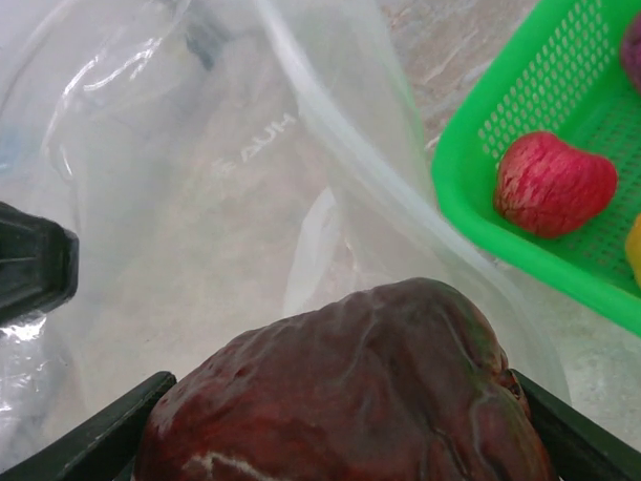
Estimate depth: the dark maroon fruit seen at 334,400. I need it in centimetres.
6.8 centimetres
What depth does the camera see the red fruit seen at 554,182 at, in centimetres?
25.5 centimetres
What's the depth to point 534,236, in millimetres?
300 millimetres
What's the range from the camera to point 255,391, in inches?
2.8 inches
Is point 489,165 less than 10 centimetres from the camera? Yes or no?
No
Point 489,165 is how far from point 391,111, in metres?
0.187 metres
